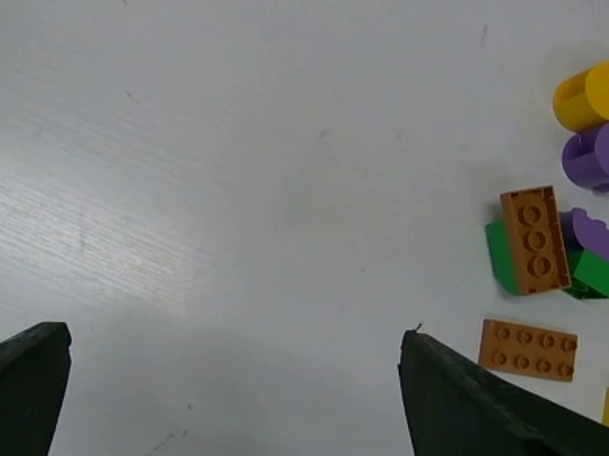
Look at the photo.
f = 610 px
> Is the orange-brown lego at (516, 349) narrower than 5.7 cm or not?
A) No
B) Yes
B
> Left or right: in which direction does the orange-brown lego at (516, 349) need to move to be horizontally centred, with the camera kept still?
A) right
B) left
B
